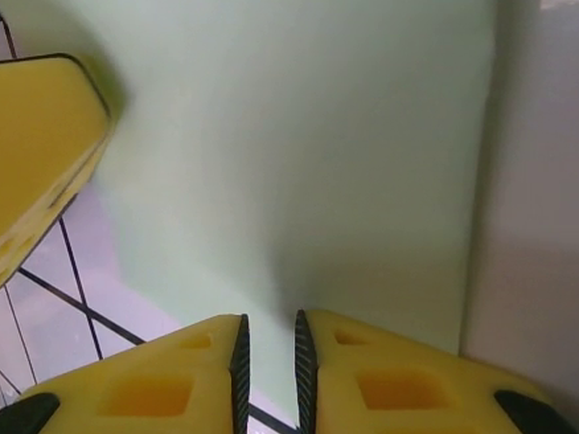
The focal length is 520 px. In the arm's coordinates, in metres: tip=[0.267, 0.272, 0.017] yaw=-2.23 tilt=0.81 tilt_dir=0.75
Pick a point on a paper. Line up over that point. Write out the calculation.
Paper: at (276, 61)
Going straight down, the gripper lands at: (297, 323)
Gap right in the picture ≈ -0.003 m
Gap up in the picture ≈ 0.048 m
Picture right, in the arm's axes = (cos(yaw), sin(yaw)) = (cos(-2.23), sin(-2.23)) = (-0.612, -0.790)
Picture up, in the arm's axes = (-sin(yaw), cos(yaw)) = (0.790, -0.612)
Move = gap right × picture right + gap up × picture up = -0.003 × (-0.612, -0.790) + 0.048 × (0.790, -0.612) = (0.040, -0.027) m
Target = tip + move = (0.267, 0.272) + (0.040, -0.027) = (0.307, 0.245) m
Distance to move = √(0.040² + (-0.027)²) = 0.048 m
Lined up already (within 0.02 m)? 0.048 ≥ 0.02, so no
